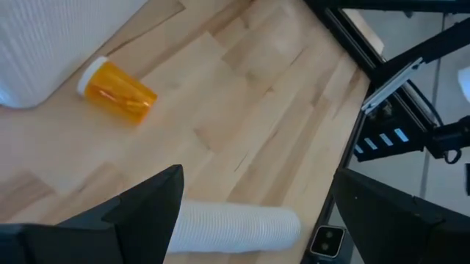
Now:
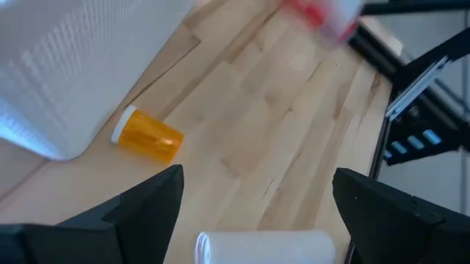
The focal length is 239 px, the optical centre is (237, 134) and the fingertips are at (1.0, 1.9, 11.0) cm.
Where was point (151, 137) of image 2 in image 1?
[122, 95]
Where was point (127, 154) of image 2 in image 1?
[93, 110]
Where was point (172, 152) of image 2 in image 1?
[144, 114]
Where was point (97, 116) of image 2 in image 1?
[61, 63]
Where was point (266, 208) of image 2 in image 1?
[236, 183]
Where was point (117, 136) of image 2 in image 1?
[83, 87]
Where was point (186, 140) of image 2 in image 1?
[159, 103]
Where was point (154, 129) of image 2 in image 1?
[126, 86]
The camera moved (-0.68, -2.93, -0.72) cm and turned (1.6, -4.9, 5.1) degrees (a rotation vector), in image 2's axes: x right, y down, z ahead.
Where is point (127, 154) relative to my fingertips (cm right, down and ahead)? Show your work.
Same point in image 1: (93, 110)
Lens distortion: small
Without the rotation = (93, 110) rotated by (-1.6, 4.9, -5.1) degrees = (119, 129)
Disparity in y = 129 − 154 = -25 px
Pixels from centre = 129 − 134 = -5 px
Depth = (focal length × move down − pixels from centre × move ahead) / disparity = (239 × (-2.93) − (-5) × (-0.72)) / (-25) = (-700.27 − 3.6) / (-25) = -703.87 / (-25) = 28.2 cm
Right of the camera = (x − centre x) × depth / focal length = (127 − 237) × 28.2 / 239 = -13.0 cm
Down from the camera = (y − centre y) × depth / focal length = (154 − 134) × 28.2 / 239 = 2.4 cm
From the fingertips = (right, down, depth) − fingertips = (-13.0, 2.4, 28.2) − (1.0, 1.9, 11.0) = (-14.0, 0.5, 17.2) cm
If I closed now, would that point be between the fingertips? no
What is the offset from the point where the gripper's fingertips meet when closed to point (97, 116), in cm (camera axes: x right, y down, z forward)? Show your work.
Same point in image 1: (61, 63)
Lens distortion: small
Without the rotation = (61, 63) rotated by (-1.6, 4.9, -5.1) degrees = (87, 88)
Disparity in y = 88 − 116 = -28 px
Pixels from centre = 88 − 134 = -46 px
Depth = (focal length × move down − pixels from centre × move ahead) / disparity = (239 × (-2.93) − (-46) × (-0.72)) / (-28) = (-700.27 − 33.12) / (-28) = -733.39 / (-28) = 26.2 cm
Right of the camera ≈ -15.5 cm
Down from the camera ≈ -1.9 cm
From the fingertips = (right, down, depth) − fingertips = (-15.5, -1.9, 26.2) − (1.0, 1.9, 11.0) = (-16.5, -3.8, 15.2) cm
If I closed now, would that point be between the fingertips? no
